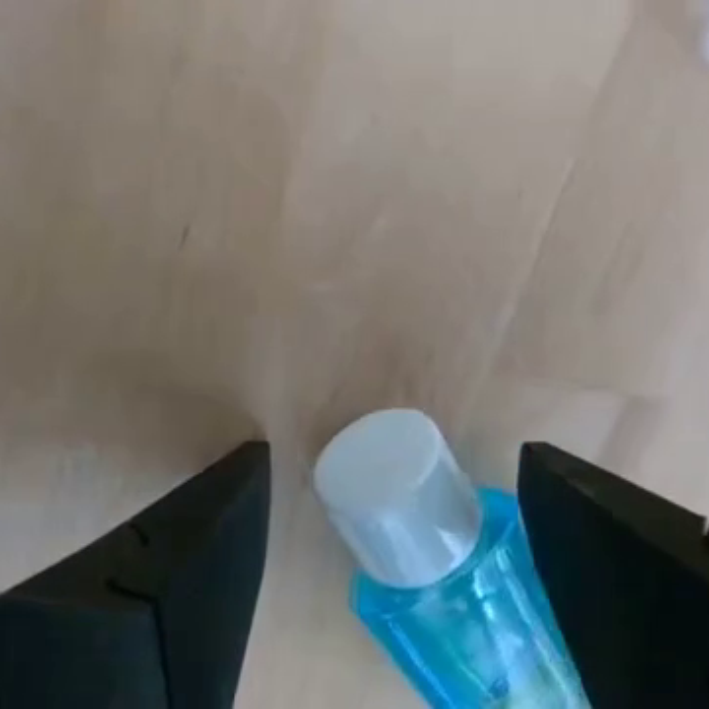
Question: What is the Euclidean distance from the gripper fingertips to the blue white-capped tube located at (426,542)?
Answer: 1.4 cm

